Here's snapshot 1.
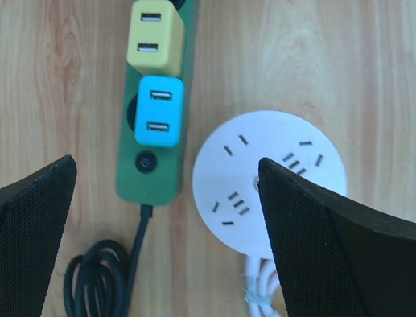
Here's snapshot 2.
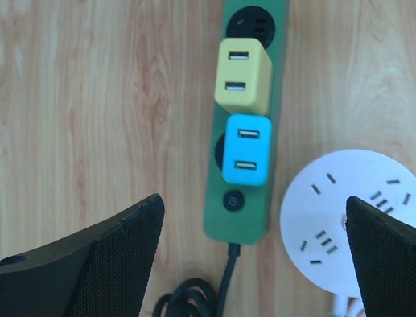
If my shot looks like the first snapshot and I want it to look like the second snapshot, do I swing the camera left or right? Left.
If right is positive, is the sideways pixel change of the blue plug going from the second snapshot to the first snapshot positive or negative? Negative.
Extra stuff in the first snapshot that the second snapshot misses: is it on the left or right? Right.
